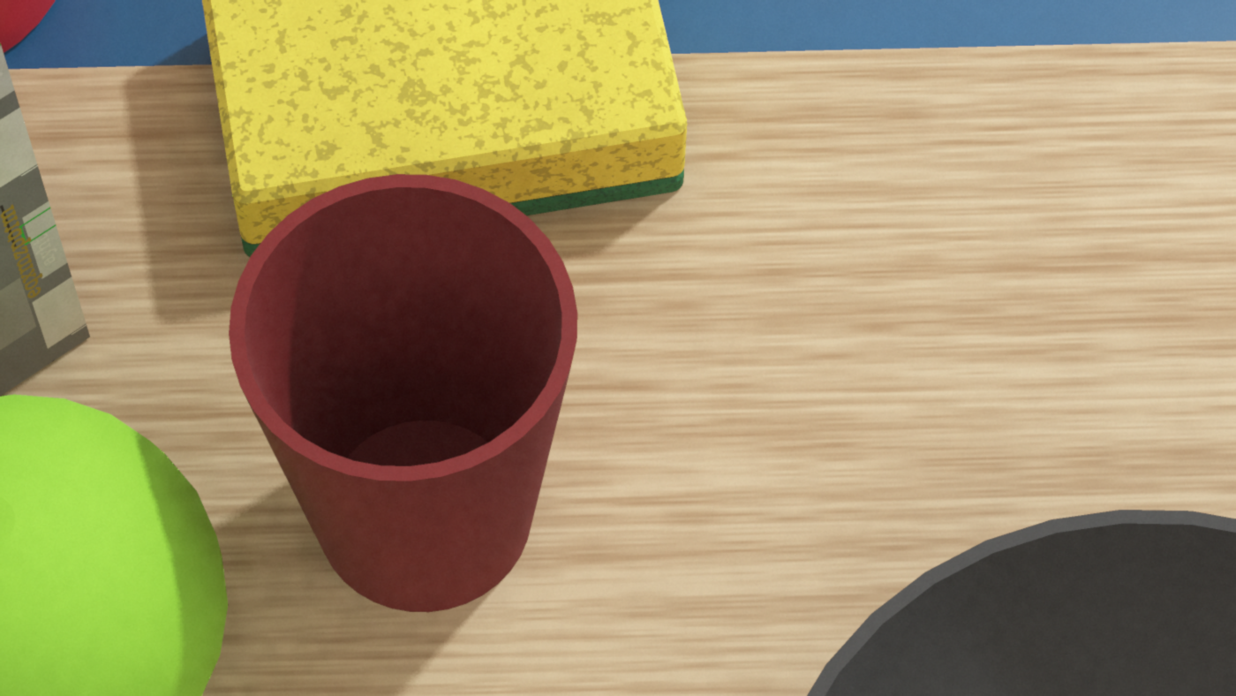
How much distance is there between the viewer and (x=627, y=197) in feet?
2.24

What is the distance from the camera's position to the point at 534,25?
0.68 metres

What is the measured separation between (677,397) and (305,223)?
11.3cm

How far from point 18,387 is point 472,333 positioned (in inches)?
4.32

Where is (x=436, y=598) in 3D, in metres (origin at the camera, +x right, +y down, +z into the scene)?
(-0.038, 0.052, 0.629)

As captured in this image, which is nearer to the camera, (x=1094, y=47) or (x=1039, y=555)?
(x=1039, y=555)

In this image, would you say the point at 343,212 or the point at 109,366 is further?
the point at 109,366

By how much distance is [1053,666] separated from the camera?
610mm

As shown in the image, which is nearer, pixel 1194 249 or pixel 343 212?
pixel 343 212

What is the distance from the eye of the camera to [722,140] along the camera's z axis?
69.3cm

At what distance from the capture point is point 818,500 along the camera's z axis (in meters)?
0.65

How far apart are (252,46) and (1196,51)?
0.22 m

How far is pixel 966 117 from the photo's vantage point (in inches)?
27.44

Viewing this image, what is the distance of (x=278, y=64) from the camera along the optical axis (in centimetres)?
66.9

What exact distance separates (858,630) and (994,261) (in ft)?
0.42

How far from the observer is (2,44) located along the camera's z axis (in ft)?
2.29

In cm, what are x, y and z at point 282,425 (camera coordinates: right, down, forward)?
(-6.3, 1.4, 56.2)
